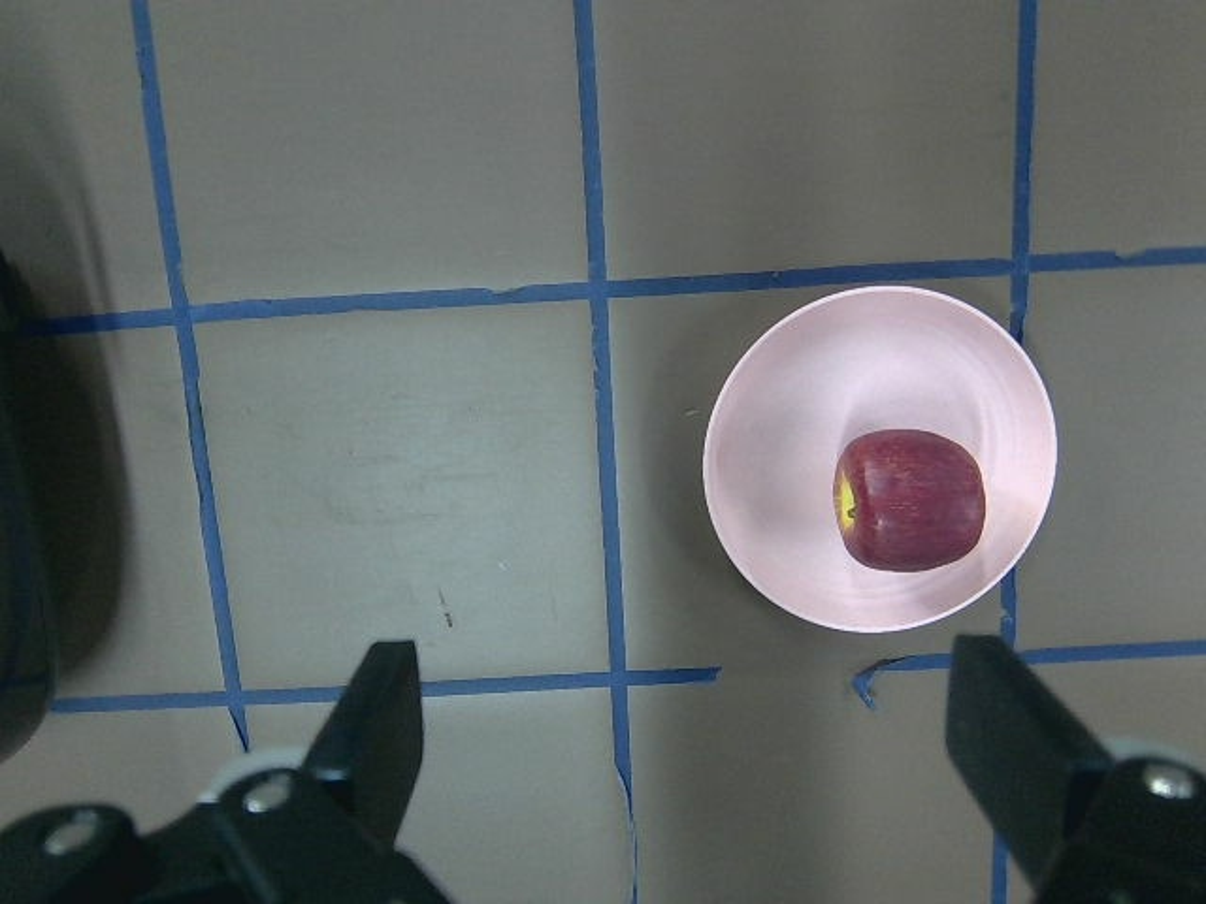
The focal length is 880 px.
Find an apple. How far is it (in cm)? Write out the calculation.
Position in the image: (912, 500)
Endpoints: (835, 500), (984, 500)
Span in pixels = 984 - 835 = 149 px
Actual span ≈ 7.4 cm
Depth = focal length · actual span / span in pixels = 880 · 7.4 / 149 = 43.7 cm
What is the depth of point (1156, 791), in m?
0.098
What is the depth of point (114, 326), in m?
0.505
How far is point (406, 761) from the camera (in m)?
0.136
